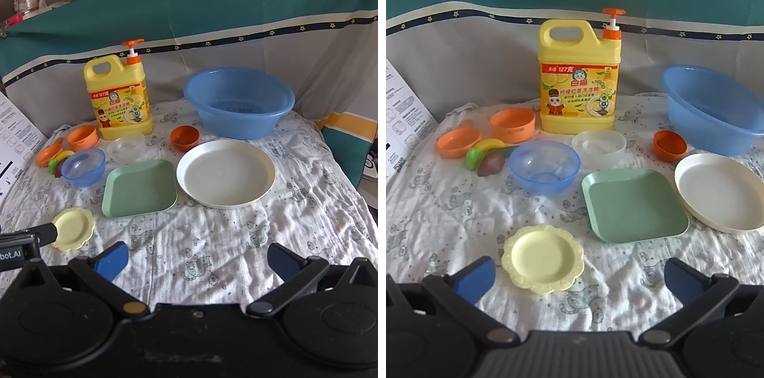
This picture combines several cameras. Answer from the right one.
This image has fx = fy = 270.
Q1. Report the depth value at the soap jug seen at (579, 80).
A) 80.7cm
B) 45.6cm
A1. B)

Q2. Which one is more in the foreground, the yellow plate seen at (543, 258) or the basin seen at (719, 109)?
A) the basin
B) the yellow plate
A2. B)

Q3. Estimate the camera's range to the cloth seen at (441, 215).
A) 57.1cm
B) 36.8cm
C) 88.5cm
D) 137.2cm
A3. B)

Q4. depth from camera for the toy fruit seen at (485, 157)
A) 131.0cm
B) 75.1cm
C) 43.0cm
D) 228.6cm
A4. C)

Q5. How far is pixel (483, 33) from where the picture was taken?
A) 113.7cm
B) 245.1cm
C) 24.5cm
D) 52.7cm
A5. D)

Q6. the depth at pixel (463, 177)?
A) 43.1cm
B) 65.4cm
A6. A)

